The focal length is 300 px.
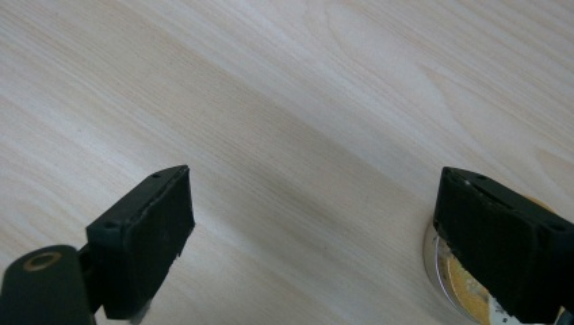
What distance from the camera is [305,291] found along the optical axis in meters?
0.163

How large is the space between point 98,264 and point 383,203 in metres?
0.144

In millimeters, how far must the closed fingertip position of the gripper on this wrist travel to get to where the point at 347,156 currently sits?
65

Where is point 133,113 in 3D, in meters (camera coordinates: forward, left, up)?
(0.166, 0.087, 0.028)

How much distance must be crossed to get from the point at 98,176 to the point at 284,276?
11.7 centimetres

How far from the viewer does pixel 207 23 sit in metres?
0.173

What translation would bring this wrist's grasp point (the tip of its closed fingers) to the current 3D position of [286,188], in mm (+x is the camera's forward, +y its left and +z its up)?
(55, 9, -9)

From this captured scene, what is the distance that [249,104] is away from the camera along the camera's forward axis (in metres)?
0.170

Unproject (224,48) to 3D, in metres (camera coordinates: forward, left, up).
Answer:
(0.172, 0.037, 0.067)

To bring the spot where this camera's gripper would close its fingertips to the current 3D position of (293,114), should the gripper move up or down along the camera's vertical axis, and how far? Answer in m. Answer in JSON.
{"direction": "up", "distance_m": 0.034}

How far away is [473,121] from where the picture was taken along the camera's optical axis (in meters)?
0.177

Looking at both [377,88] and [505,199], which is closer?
[505,199]

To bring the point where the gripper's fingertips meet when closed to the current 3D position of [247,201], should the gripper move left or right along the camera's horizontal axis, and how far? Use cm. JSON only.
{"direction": "left", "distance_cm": 3.1}

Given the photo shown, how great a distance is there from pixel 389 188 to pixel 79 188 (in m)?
0.174

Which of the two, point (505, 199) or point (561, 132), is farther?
point (561, 132)

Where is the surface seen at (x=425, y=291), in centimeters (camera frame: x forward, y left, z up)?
(16.6, -7.9, -7.4)

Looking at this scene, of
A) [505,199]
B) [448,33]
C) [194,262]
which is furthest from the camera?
[448,33]

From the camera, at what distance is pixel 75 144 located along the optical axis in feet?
0.534

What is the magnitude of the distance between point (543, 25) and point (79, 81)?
0.283 m

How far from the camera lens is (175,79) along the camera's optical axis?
0.555 ft

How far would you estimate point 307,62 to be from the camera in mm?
174

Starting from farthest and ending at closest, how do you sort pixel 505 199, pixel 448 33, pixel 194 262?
pixel 448 33, pixel 194 262, pixel 505 199

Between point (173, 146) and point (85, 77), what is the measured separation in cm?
6.4

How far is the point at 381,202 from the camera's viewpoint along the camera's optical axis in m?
0.169

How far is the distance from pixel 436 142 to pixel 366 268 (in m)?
0.085

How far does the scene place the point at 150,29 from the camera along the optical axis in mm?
171
